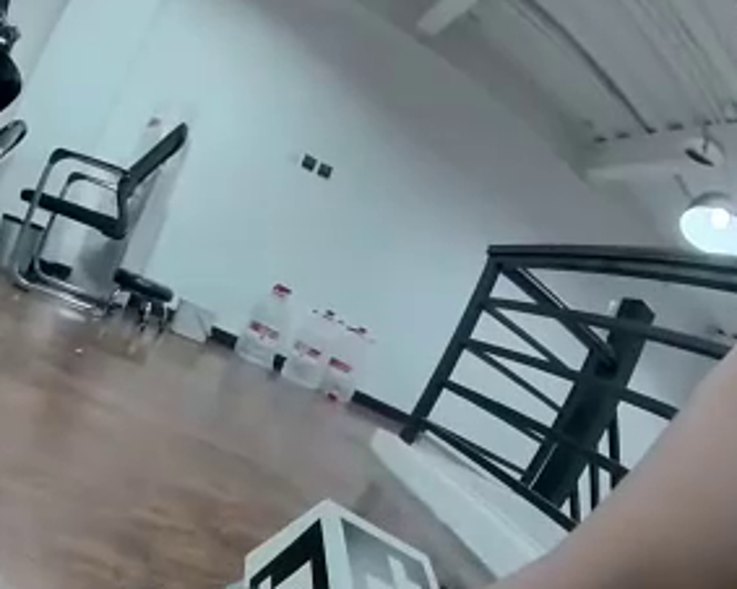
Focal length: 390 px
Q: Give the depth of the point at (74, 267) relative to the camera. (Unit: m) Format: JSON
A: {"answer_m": 1.77}
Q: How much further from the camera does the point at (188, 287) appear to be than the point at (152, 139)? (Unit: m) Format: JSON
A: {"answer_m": 0.35}
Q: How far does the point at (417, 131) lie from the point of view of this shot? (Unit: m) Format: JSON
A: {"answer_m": 2.94}
